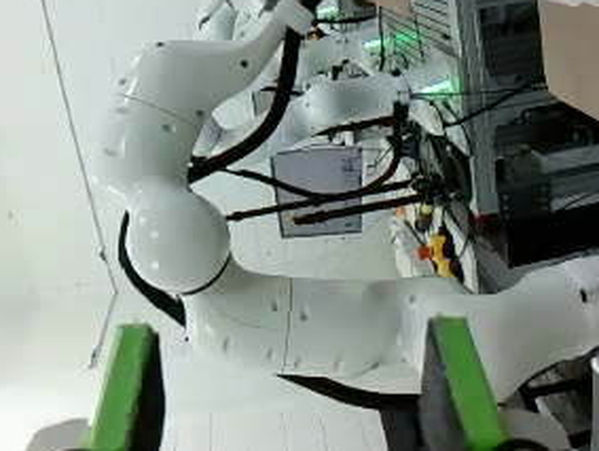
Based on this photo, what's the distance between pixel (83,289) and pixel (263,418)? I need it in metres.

1.76m.

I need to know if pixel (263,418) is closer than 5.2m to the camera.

Yes.

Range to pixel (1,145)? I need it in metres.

4.44m.

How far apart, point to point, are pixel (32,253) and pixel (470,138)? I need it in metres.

3.71m.

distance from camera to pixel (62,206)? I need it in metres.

4.70m.

